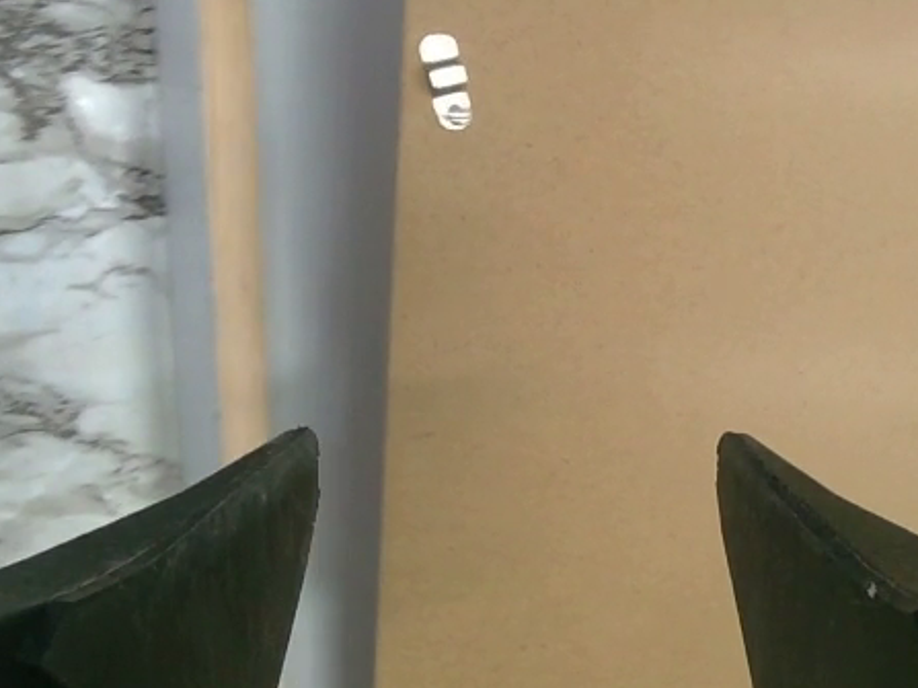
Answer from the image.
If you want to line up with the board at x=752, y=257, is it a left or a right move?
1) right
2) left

1)

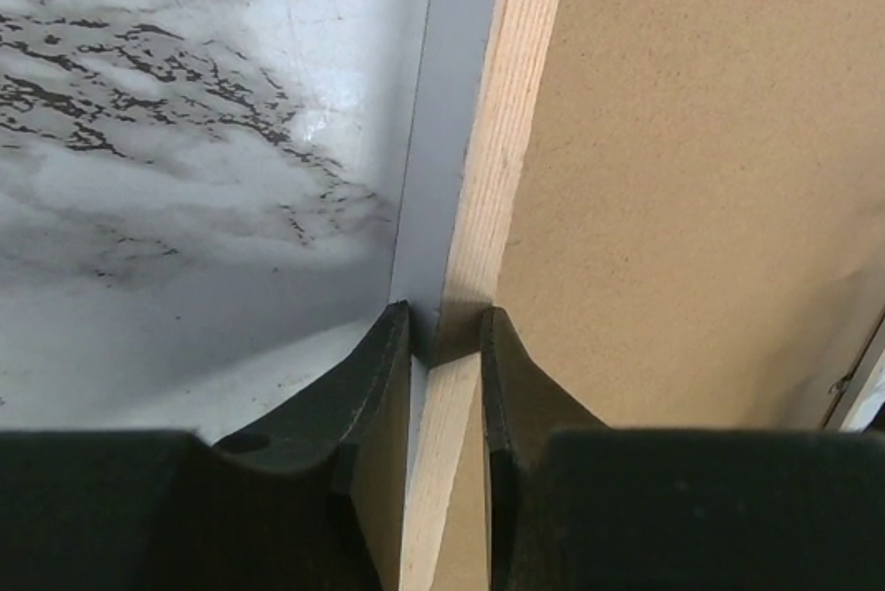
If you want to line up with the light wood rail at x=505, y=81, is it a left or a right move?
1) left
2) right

2)

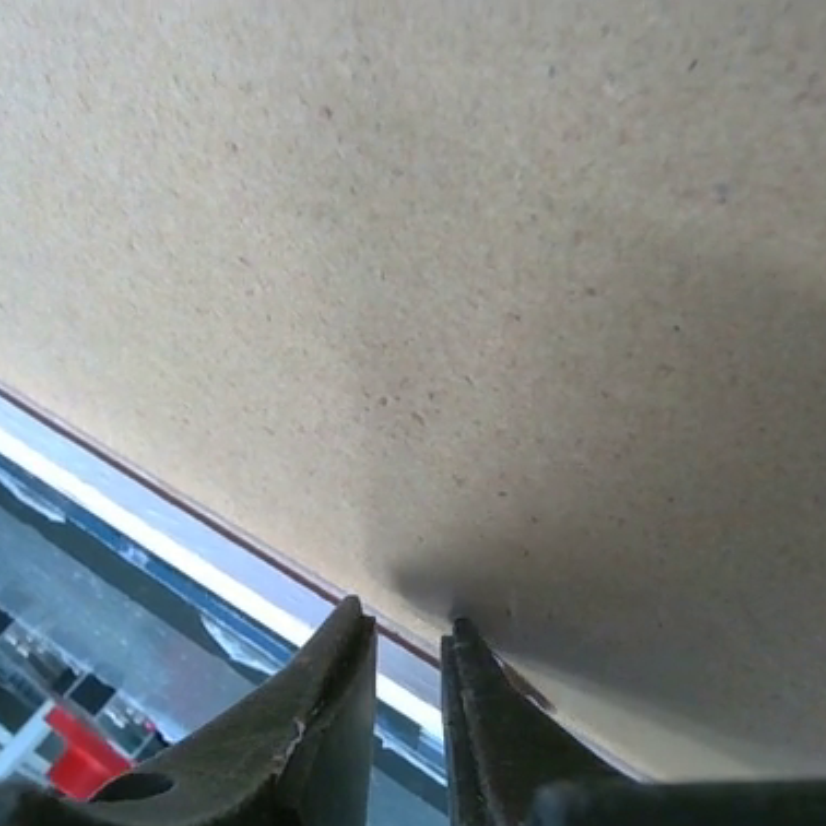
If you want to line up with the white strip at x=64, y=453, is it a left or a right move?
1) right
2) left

2)

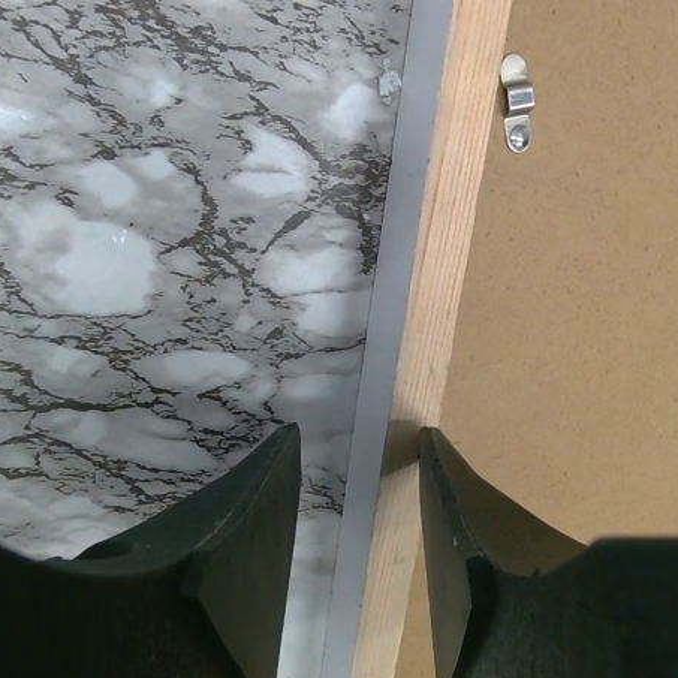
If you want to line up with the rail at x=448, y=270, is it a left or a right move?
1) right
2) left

1)

